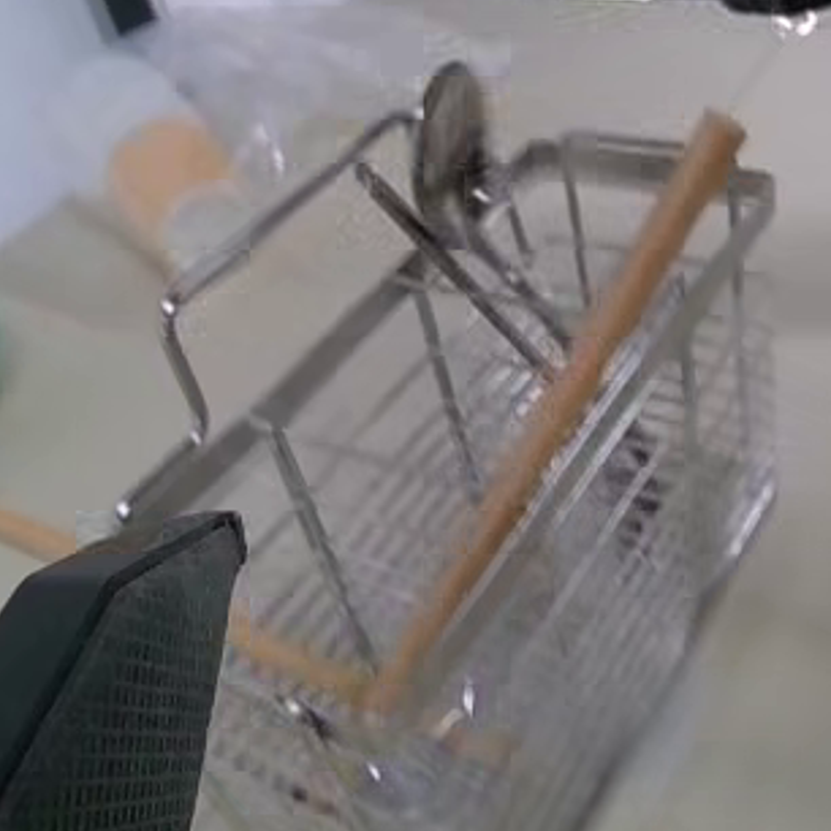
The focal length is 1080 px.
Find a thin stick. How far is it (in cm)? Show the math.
Position in the image: (712, 148)
Endpoints: (386, 709), (730, 120)
Size in the image = √((730 - 386)² + (709 - 120)²) = 682 px
Real size ≈ 12.3 cm
Distance from the camera = focal length × real size / size in the image = 1080 × 12.3 / 682 = 19.5 cm
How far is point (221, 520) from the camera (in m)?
0.101
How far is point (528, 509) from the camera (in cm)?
21.4
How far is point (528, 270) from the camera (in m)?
0.336
